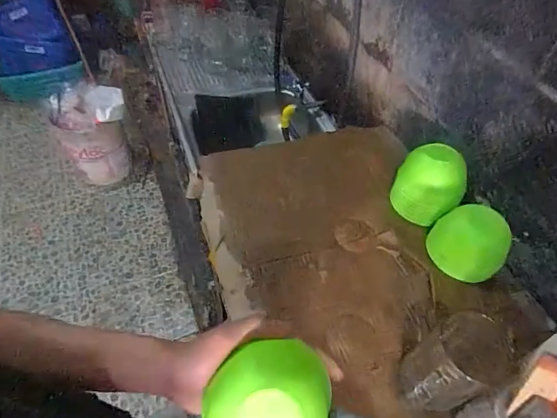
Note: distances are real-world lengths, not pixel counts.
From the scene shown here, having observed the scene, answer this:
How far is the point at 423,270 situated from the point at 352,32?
0.568 meters

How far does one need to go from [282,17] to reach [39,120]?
164.3 centimetres

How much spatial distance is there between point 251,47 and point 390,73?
558 millimetres

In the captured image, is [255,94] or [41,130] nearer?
[255,94]

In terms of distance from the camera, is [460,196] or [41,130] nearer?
[460,196]

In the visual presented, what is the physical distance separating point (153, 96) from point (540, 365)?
216.5 cm

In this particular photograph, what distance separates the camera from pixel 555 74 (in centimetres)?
47.8

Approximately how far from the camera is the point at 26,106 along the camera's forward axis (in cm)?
217.0

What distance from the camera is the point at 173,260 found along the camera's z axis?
5.484ft

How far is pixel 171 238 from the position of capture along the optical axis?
5.739ft

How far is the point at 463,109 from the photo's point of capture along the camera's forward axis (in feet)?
2.038

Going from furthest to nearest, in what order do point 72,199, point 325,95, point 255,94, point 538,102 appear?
point 72,199, point 255,94, point 325,95, point 538,102

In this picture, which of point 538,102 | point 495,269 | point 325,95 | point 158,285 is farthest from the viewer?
point 158,285

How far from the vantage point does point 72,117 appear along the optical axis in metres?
1.702

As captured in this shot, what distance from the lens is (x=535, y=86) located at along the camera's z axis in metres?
0.501

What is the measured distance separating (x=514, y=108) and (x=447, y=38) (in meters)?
0.163

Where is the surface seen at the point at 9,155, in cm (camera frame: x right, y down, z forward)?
(-140.8, -27.9, 204.4)

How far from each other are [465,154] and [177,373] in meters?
0.537

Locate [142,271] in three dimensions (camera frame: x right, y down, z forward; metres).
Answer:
(-0.570, 0.262, 1.636)

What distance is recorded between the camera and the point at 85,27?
232.3 centimetres

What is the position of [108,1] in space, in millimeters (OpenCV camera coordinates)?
(-923, -1124, 2124)

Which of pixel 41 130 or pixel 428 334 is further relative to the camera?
pixel 41 130

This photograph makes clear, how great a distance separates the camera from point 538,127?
0.522m
